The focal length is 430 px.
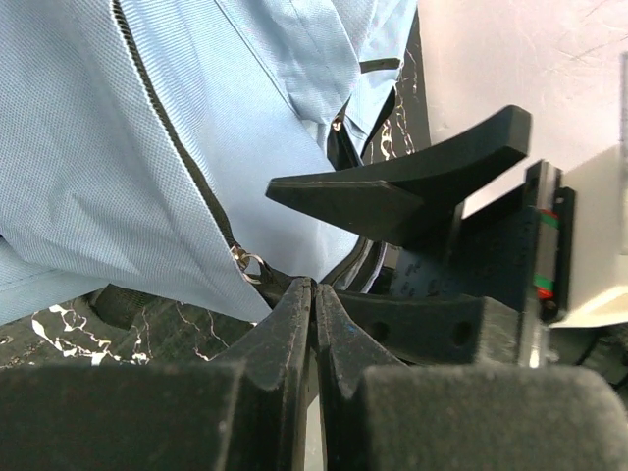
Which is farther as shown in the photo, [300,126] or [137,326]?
[300,126]

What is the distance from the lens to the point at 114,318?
0.964ft

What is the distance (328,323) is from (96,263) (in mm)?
163

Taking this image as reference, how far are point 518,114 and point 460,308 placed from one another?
0.246 feet

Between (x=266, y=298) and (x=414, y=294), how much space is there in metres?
0.067

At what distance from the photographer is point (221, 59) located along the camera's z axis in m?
0.267

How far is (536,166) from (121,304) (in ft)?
0.883

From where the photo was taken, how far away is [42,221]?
0.208 m

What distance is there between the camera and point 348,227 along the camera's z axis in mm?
217

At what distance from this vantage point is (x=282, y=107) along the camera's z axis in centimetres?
32.3

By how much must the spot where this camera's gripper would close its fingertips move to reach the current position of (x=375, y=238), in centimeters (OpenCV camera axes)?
(3.3, -1.7, 7.2)

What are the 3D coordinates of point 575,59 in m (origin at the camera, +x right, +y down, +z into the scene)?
(0.318, -0.214, 0.508)

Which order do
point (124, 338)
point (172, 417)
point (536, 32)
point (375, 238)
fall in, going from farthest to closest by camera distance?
point (536, 32)
point (124, 338)
point (375, 238)
point (172, 417)

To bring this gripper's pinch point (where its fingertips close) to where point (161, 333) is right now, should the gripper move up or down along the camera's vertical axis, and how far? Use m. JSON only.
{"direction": "down", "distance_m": 0.056}

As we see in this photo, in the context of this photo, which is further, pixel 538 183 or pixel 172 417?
pixel 538 183

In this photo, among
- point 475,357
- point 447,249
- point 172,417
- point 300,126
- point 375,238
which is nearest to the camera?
point 172,417

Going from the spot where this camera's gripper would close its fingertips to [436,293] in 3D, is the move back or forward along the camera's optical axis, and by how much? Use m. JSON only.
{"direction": "forward", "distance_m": 0.024}

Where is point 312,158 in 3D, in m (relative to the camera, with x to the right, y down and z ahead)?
(-0.001, -0.061, 0.338)

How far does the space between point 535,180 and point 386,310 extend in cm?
7.2

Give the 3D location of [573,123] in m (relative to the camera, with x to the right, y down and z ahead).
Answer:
(0.345, -0.149, 0.555)

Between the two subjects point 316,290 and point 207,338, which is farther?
point 207,338

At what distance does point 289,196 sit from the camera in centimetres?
20.8

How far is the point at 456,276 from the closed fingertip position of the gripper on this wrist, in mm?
59

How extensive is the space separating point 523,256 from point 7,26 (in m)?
0.226

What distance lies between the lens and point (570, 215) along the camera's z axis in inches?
5.40

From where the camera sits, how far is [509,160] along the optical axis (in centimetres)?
14.9

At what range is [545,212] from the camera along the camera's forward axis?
137 millimetres
